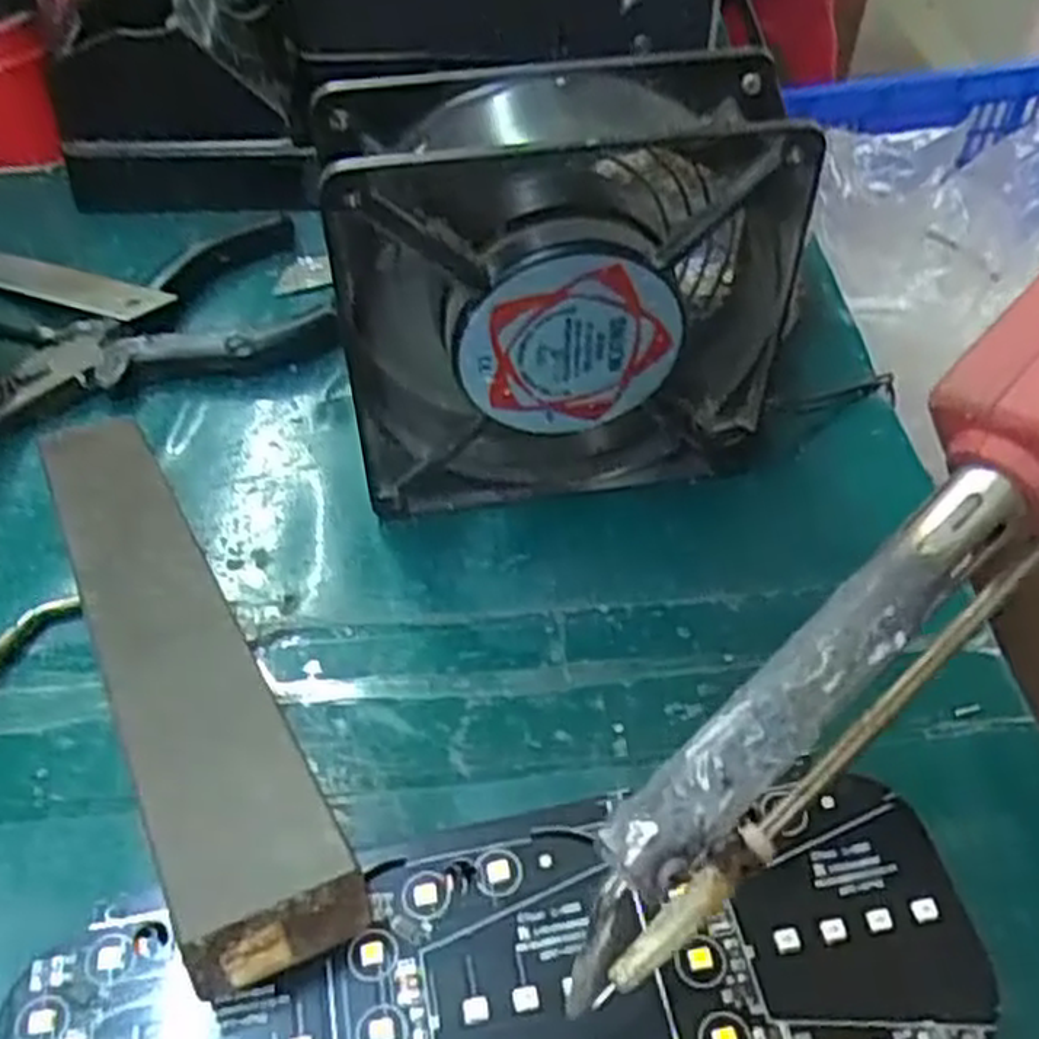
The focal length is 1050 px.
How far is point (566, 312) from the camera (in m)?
0.272
